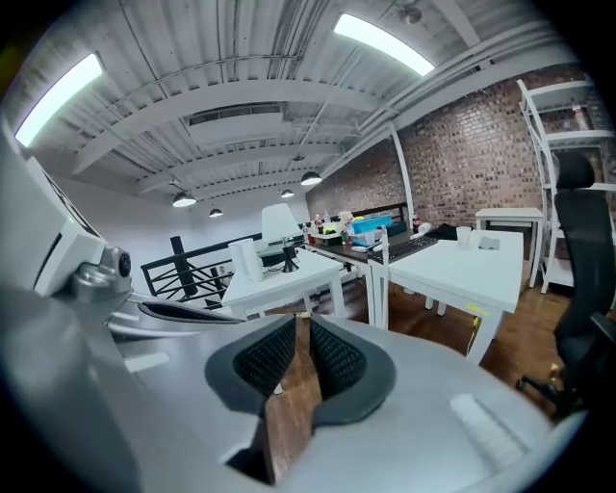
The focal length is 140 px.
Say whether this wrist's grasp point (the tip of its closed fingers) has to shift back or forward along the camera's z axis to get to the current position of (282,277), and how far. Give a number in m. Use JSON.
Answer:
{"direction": "forward", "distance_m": 0.612}

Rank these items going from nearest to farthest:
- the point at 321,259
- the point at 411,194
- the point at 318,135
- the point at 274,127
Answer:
the point at 321,259 < the point at 274,127 < the point at 411,194 < the point at 318,135

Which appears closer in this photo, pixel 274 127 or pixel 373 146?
pixel 274 127

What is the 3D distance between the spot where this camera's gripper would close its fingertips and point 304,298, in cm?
151.3

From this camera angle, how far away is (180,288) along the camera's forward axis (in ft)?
6.268

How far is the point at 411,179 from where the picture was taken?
2.239 metres

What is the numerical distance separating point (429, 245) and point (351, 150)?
3560 mm

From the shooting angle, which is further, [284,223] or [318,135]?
[318,135]

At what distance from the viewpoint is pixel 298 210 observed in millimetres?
5594

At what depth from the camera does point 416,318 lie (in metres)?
1.022

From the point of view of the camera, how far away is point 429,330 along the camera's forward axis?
0.844 meters

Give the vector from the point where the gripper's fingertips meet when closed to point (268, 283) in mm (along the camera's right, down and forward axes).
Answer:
(-176, 139, 566)

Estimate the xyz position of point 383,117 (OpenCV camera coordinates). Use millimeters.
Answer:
(1398, -2272, 1945)

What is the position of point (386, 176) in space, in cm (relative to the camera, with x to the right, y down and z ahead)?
(172.6, -144.0, 272.7)

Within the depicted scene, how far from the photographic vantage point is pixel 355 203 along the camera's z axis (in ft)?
12.864

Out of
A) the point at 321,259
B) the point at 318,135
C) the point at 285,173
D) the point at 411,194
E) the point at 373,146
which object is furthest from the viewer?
the point at 285,173

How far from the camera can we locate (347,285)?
77.92 inches

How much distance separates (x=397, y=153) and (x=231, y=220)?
526.5 cm

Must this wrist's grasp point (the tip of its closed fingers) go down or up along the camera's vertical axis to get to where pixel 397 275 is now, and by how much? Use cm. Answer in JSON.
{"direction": "down", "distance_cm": 7.9}

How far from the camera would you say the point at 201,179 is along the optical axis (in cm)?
370.0

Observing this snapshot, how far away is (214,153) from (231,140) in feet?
3.646

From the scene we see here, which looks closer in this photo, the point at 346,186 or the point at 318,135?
the point at 318,135

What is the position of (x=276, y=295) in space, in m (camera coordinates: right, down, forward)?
(-0.132, 0.232, 0.626)

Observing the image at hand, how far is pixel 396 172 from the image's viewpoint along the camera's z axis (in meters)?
2.478

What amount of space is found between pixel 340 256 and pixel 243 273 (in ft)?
2.115

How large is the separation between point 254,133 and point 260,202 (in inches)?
131.34

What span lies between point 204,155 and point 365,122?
3.425 meters
